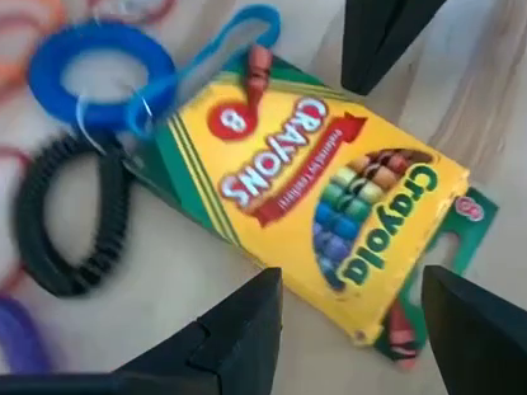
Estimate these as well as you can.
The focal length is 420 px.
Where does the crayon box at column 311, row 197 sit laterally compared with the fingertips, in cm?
From here, 1.4 cm to the left.
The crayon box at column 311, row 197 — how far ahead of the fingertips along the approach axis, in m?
Around 0.034 m forward.
